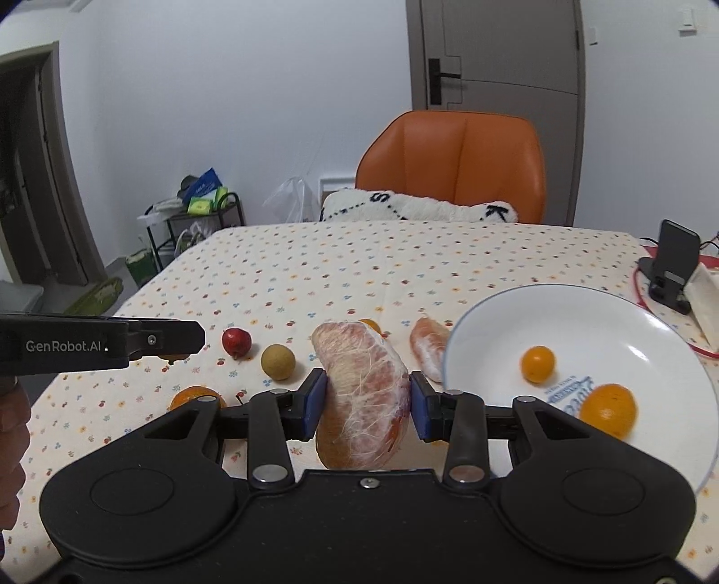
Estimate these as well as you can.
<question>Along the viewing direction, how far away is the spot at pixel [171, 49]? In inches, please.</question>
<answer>About 51.4 in from the camera.</answer>
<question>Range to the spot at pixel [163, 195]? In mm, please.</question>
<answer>About 1857 mm.</answer>
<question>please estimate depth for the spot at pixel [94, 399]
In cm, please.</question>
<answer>About 21.7 cm from the camera.</answer>
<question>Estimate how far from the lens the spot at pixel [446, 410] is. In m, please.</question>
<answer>The spot at pixel [446, 410] sits about 0.098 m away.</answer>
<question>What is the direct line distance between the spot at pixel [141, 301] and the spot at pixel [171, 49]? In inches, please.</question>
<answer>The distance is about 76.8 in.</answer>
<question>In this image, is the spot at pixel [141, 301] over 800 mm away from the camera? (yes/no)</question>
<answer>No.</answer>
